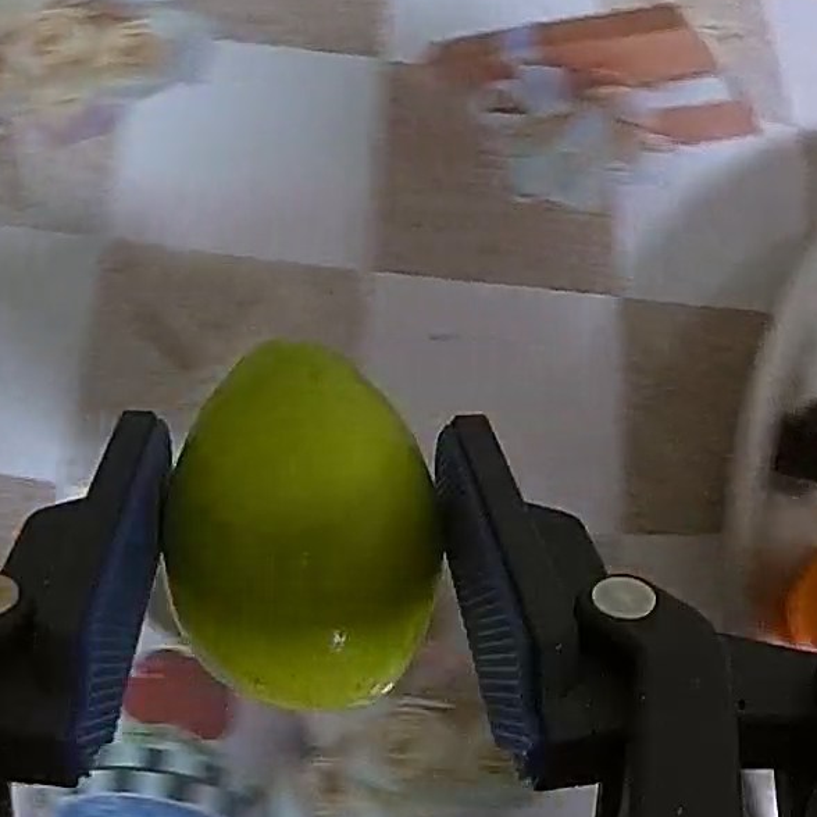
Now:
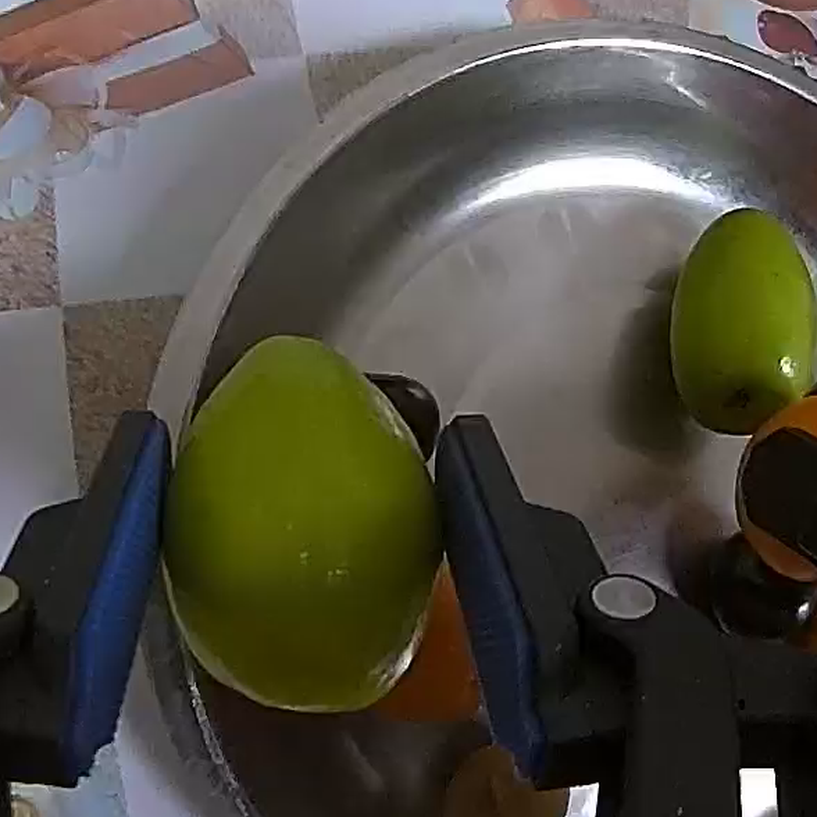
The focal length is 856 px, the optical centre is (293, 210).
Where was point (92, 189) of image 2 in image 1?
[642, 201]
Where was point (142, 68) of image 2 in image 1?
[680, 104]
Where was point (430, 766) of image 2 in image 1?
hidden
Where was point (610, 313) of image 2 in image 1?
out of view
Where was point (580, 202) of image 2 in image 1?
out of view
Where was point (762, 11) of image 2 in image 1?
out of view
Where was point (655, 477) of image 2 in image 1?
out of view
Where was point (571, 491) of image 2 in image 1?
out of view
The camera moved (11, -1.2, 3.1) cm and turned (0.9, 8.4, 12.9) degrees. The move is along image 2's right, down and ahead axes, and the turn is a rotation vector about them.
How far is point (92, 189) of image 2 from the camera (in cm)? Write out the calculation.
Match in image 1: (642, 201)
Lens distortion: too large to triangulate
Estimated depth ≈ 20.4 cm
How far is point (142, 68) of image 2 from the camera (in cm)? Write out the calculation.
Match in image 1: (680, 104)
Lens distortion: too large to triangulate
Estimated depth ≈ 22.0 cm
